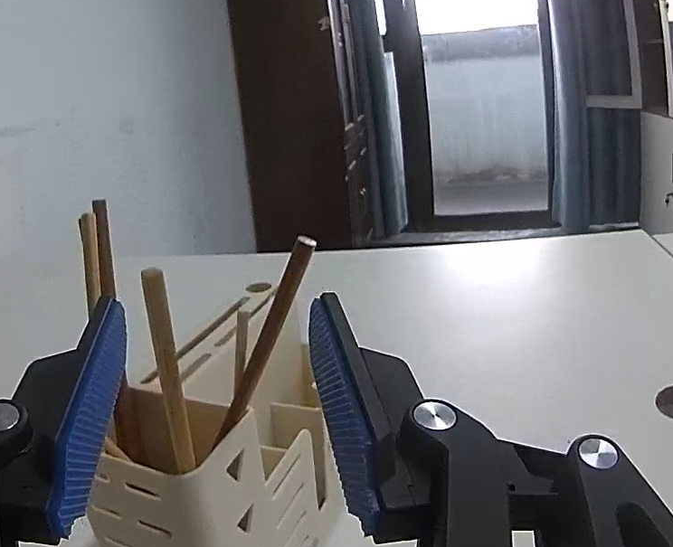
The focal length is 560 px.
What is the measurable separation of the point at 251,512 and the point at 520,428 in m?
0.273

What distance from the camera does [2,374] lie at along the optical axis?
54.3 cm

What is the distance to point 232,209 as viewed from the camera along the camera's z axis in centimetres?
206.6

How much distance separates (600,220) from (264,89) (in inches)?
75.06

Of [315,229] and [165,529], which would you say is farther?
[315,229]

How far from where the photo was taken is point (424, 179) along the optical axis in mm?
3137

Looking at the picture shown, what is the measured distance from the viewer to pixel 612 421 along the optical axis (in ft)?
1.331

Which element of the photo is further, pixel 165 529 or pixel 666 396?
pixel 666 396

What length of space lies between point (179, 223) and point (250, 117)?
0.706 meters

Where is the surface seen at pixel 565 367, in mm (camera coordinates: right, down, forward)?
(221, 95, 497)

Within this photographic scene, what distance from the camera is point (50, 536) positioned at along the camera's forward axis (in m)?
0.063

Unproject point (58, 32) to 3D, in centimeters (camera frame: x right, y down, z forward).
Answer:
(-61.3, -53.3, 104.4)

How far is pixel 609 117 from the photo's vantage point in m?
2.569

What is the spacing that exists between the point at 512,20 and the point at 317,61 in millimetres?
1409

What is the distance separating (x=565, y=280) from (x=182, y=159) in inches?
50.98

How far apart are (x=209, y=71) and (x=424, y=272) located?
55.63 inches

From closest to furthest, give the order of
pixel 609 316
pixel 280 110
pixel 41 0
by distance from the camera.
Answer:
pixel 609 316 → pixel 41 0 → pixel 280 110

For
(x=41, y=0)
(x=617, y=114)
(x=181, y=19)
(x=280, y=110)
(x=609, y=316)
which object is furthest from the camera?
(x=617, y=114)

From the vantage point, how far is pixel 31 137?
989mm

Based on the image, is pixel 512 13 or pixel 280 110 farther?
pixel 512 13

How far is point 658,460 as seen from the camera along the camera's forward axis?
1.148 ft

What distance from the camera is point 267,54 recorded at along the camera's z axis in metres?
2.040

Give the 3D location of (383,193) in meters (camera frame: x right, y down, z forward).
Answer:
(0.266, -0.437, 3.059)
